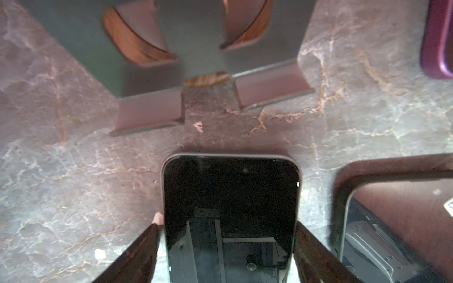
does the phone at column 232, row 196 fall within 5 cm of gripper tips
Yep.
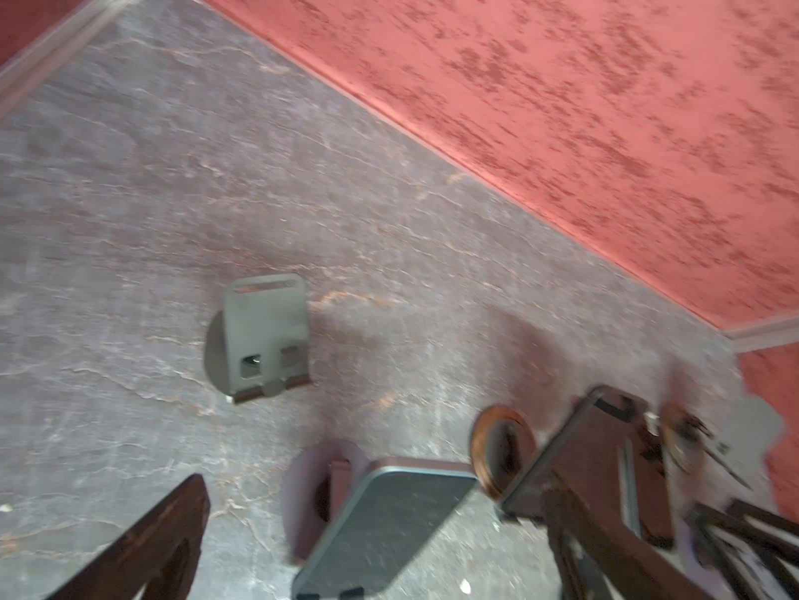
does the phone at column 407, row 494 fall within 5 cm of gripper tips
Nope.
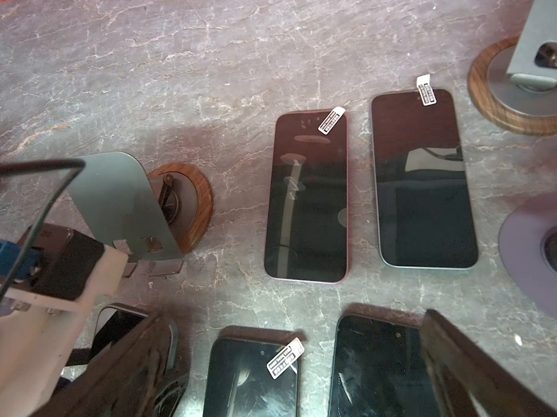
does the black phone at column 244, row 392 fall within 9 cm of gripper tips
Nope.
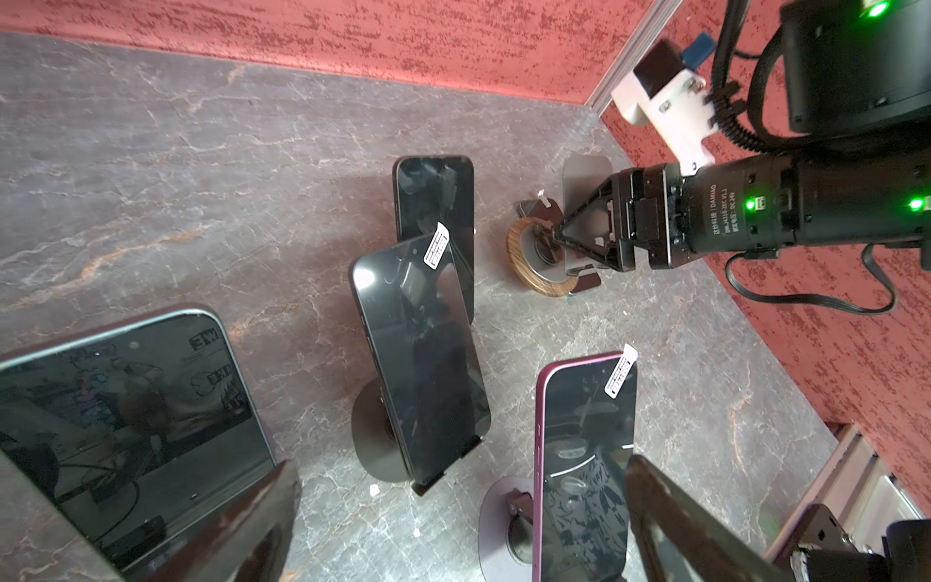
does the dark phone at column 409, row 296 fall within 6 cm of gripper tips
Nope.
